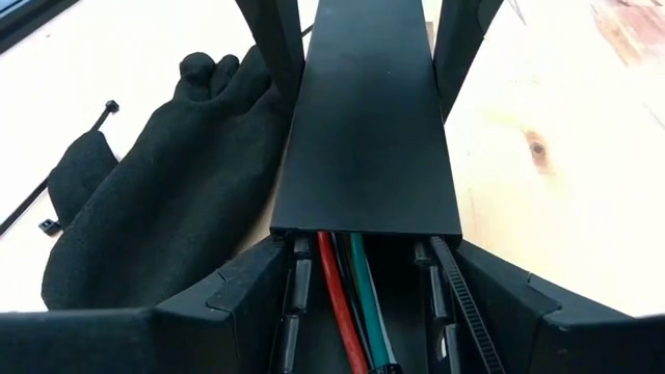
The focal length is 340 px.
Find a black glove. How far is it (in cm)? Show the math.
Pixel: (156, 208)
Opposite edges: (123, 158), (242, 240)
Apparent size = sqrt((242 - 123)^2 + (240 - 158)^2) = 145 px
Real size: about 6.6 cm
Distance from the camera = focal length * real size / apparent size = 340 * 6.6 / 145 = 15.5 cm
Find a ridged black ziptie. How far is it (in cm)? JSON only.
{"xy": [464, 297], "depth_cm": 8.3}
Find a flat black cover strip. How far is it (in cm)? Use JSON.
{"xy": [370, 124], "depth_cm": 11.6}
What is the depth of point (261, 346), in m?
0.073
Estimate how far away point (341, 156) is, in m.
0.109
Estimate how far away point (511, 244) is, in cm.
14.1
